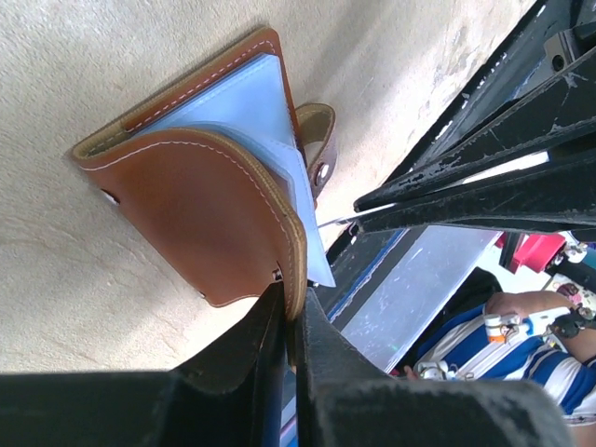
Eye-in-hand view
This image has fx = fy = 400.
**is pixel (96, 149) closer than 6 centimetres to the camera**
No.

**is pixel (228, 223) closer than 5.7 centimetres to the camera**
No.

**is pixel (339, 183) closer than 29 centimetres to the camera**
Yes.

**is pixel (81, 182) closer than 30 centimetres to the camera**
Yes.

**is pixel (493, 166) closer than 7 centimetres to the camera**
No.

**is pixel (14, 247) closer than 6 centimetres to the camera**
No.

